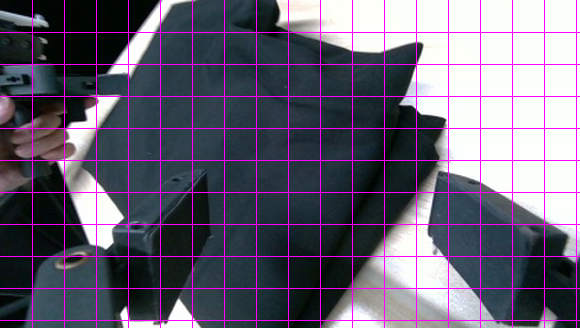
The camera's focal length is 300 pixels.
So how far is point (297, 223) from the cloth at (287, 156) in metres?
0.029 m
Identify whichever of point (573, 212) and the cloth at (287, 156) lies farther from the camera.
The cloth at (287, 156)
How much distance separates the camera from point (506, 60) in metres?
0.120 m
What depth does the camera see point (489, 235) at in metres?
0.065 m
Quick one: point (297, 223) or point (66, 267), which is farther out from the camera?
Point (297, 223)
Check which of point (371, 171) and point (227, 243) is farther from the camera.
Point (227, 243)
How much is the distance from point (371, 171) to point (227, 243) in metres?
0.071 m
